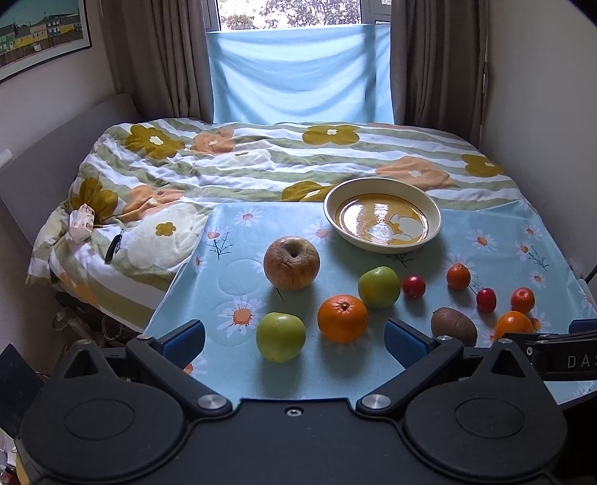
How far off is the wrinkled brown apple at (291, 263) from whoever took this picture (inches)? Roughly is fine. 13 in
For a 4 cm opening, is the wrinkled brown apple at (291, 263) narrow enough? no
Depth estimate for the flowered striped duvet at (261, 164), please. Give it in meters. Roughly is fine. 1.08 m
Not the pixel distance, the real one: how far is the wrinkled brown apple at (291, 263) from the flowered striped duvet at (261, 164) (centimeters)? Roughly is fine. 84 cm
